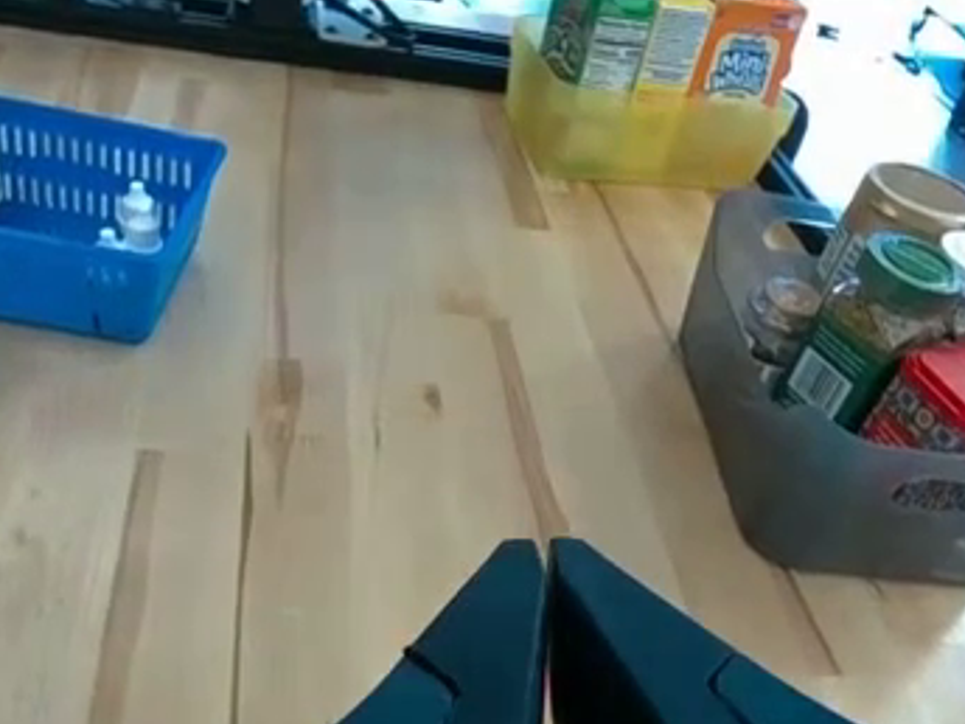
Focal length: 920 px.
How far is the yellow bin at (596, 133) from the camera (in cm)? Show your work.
True size: about 18.8 cm
Edge pixels: (508, 85), (760, 163)
Size in the image = sqrt((760 - 508)^2 + (163 - 85)^2) = 264 px
Depth = focal length * true size / size in the image = 920 * 18.8 / 264 = 65.5 cm
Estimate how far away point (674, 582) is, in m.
0.379
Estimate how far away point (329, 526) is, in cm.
36.6
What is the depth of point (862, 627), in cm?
38.0
